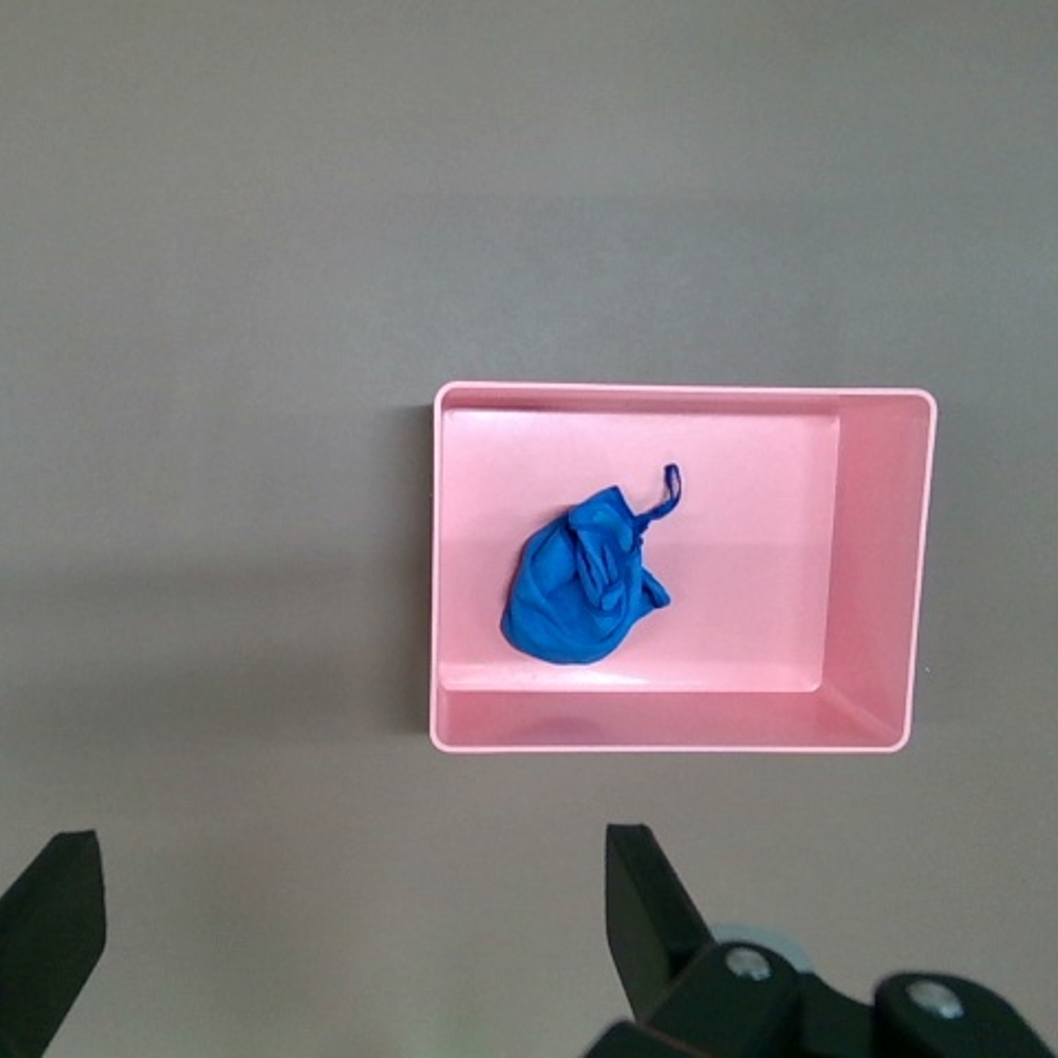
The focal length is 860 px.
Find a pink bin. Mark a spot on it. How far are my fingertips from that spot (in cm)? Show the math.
Where the fingertips would meet: at (354, 842), depth ≈ 16.4 cm
Pink bin: at (790, 552), depth ≈ 64.7 cm
Forward = object depth − fingertip depth = 64.7 − 16.4 = 48.3 cm
Right of the fingertips ≈ 29.9 cm
Down from the fingertips ≈ -4.5 cm
Total distance = √(forward² + right² + down²) = √(48.3² + 29.9² + (-4.5)²) = 57.0 cm
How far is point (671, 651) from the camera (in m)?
0.66
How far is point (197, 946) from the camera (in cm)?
68.2
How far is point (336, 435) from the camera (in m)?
0.63
